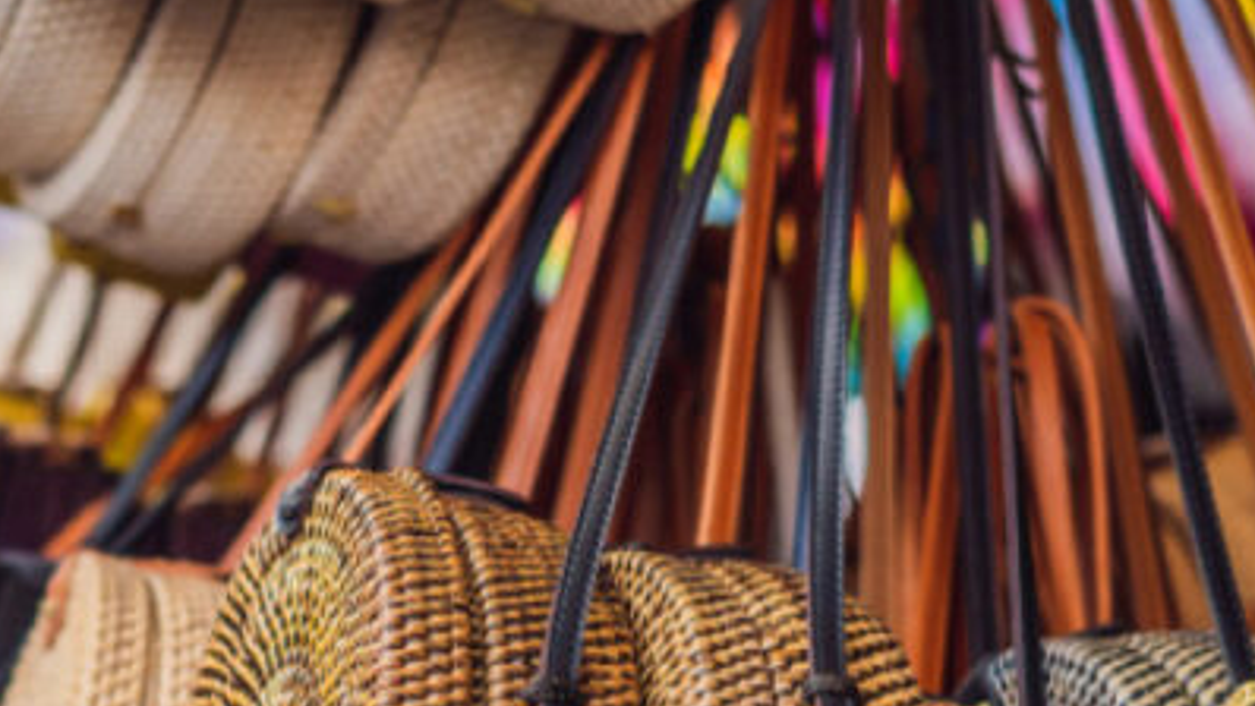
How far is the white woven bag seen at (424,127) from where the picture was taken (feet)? 4.8 ft
